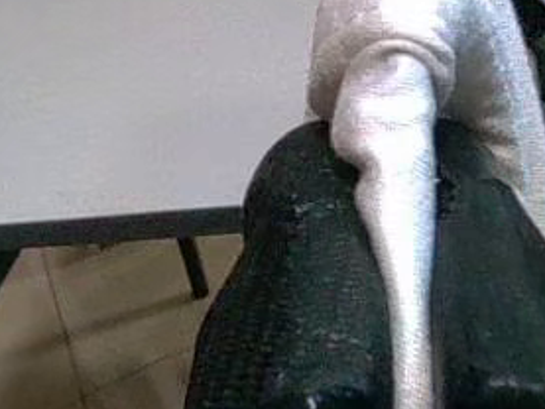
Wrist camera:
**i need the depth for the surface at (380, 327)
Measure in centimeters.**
The depth is 6.3 cm.

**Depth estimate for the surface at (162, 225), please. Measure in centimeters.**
Its depth is about 36.9 cm.

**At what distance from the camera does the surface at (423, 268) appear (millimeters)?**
The depth is 66 mm.

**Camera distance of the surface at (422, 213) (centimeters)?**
About 6.8 cm from the camera.

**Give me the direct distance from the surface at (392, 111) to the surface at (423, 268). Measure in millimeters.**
Approximately 15 mm.

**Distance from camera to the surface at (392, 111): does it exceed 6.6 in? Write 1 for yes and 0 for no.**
0

